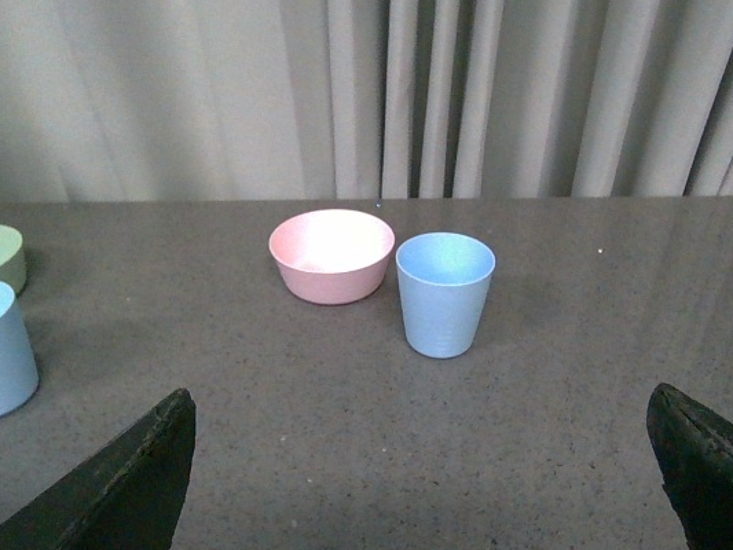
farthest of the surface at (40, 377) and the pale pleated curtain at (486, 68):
The pale pleated curtain at (486, 68).
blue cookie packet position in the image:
No blue cookie packet visible.
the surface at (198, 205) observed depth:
70.2 centimeters.
